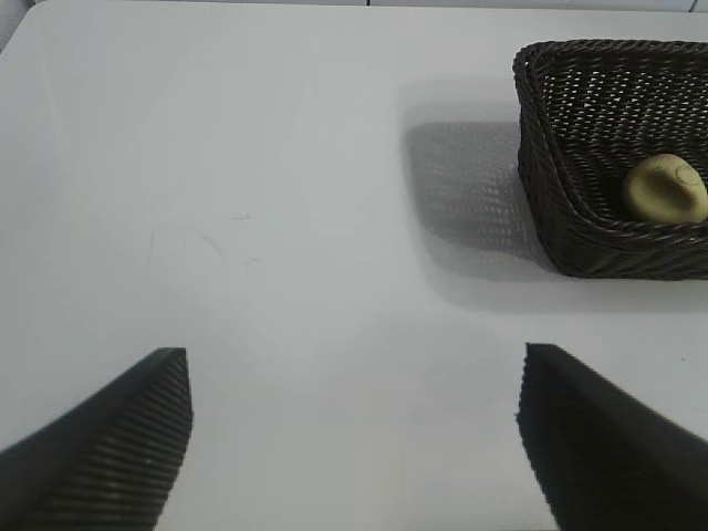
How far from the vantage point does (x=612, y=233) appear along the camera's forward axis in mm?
354

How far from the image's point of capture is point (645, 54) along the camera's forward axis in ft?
1.512

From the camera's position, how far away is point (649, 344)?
40.8 cm

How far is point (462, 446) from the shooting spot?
1.170 feet

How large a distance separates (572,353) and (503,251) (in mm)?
95

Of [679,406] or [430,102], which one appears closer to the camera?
[679,406]

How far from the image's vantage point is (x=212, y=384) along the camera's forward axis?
37.3 centimetres

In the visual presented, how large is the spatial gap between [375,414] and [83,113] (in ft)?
1.277

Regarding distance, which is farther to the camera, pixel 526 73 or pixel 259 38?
pixel 259 38

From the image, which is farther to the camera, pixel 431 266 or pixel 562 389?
pixel 431 266

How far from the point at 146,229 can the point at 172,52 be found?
239 mm

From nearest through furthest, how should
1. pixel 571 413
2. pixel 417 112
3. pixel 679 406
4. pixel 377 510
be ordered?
pixel 571 413 → pixel 377 510 → pixel 679 406 → pixel 417 112

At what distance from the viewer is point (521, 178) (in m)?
0.500

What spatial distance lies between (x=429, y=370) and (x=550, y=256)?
139 mm

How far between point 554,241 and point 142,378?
37.3 centimetres

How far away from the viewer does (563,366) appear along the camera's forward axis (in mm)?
108

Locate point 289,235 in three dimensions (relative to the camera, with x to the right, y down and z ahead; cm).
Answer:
(-5.7, -1.3, 45.4)

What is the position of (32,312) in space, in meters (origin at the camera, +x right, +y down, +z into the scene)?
(-0.228, 0.043, 0.400)

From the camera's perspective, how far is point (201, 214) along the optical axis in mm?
463

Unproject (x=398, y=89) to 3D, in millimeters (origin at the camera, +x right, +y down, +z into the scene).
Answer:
(39, -164, 579)

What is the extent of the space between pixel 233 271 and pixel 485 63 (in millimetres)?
363

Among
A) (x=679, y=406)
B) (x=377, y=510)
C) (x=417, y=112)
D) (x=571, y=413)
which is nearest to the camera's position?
(x=571, y=413)

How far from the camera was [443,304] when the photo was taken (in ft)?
1.380
